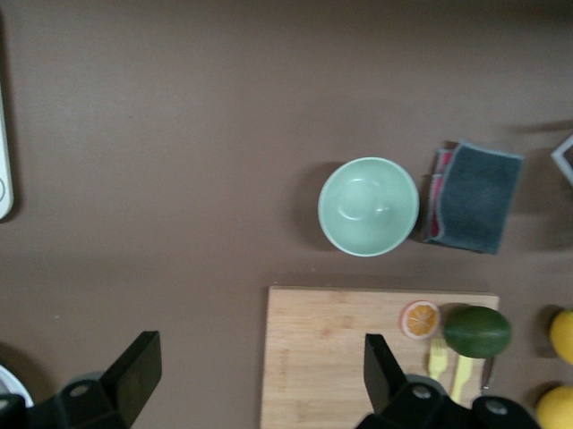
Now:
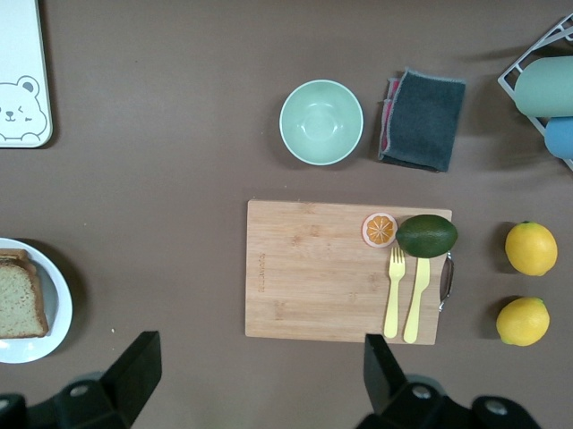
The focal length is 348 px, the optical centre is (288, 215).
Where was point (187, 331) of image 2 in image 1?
out of view
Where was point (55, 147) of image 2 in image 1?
[16, 221]
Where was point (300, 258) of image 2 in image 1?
[329, 353]
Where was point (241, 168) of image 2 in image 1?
[261, 249]
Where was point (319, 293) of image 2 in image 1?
[349, 390]
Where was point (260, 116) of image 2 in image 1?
[287, 188]
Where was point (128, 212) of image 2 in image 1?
[116, 301]
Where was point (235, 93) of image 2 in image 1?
[256, 160]
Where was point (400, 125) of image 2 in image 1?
[452, 206]
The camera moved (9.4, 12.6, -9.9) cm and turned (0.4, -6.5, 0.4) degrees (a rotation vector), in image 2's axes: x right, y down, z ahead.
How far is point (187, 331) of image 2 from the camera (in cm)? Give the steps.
Same point in image 1: out of view, so can't triangulate
Depth by eye: about 61.5 cm
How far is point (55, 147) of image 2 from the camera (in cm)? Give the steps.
Same point in image 1: (16, 221)
Lens distortion: small
Without the rotation = (16, 221) rotated by (-0.4, 6.5, -0.4) degrees = (75, 225)
Parallax in y = 225 - 147 = 78 px
Pixels from centre = 225 - 215 = 10 px
Depth = (focal length * move down - pixels from centre * move ahead) / parallax = (348 * 12.6 - 10 * (-9.9)) / 78 = (4384.8 - (-99)) / 78 = 4483.8 / 78 = 57.5 cm
